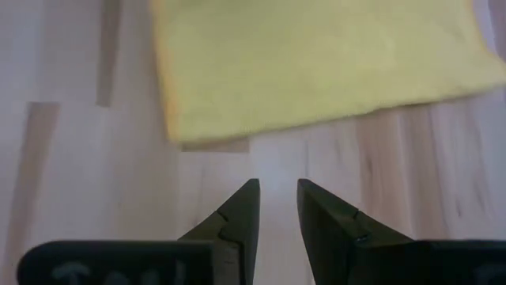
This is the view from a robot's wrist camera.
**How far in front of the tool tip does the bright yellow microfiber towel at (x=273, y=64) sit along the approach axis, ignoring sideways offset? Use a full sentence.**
Measured along the approach axis, the fingertips are short of the bright yellow microfiber towel at (x=273, y=64) by 4.3 inches.

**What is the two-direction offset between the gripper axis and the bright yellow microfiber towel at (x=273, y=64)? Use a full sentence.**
Aligning the claw with the bright yellow microfiber towel at (x=273, y=64) in the end effector's frame takes 0.2 inches right and 1.7 inches up.

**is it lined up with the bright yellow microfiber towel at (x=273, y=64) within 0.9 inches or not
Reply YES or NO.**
NO.

